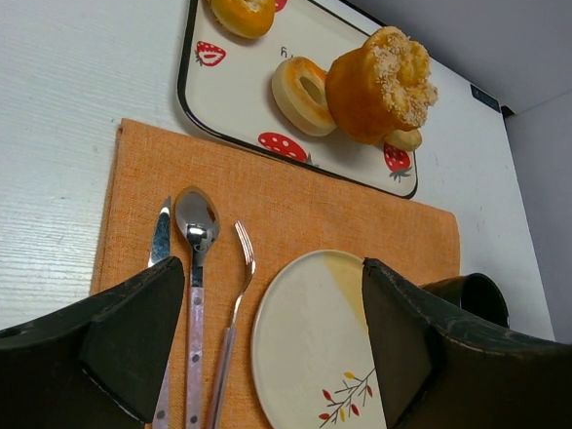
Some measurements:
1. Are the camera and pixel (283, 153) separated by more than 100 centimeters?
no
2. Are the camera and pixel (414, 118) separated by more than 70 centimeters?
no
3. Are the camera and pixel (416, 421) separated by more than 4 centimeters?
yes
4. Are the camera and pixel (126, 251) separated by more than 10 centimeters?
yes
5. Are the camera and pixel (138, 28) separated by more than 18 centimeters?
yes
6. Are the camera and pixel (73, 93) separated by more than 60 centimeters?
no
